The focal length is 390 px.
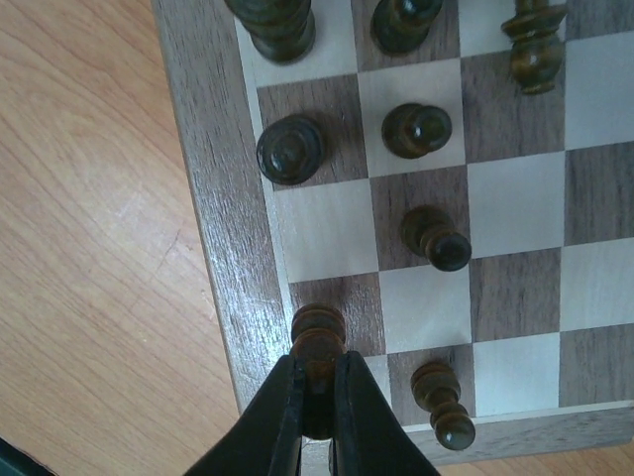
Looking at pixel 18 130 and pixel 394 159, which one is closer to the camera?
pixel 394 159

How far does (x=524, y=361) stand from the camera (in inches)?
5.31

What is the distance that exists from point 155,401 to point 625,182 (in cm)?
19.5

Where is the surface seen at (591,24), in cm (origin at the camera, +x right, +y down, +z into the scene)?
(7.7, -5.9, 10.8)

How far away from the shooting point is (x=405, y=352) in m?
0.134

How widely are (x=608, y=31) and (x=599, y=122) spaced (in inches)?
0.97

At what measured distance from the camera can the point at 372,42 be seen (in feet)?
0.359

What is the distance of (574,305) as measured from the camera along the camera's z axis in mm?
129

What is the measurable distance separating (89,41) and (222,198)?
74 millimetres

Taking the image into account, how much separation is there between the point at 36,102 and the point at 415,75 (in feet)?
0.430

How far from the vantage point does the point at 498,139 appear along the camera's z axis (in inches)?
4.56

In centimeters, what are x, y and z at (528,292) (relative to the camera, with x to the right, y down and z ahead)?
(7.1, 1.9, 12.8)

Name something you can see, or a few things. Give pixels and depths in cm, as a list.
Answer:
- board (212, 248): 12.5 cm
- table (88, 248): 15.0 cm

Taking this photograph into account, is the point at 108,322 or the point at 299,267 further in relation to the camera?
the point at 108,322

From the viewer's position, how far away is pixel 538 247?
12.4 cm

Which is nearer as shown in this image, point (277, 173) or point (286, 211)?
point (277, 173)

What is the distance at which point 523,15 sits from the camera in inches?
3.83

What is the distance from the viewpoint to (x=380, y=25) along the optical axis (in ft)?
0.324
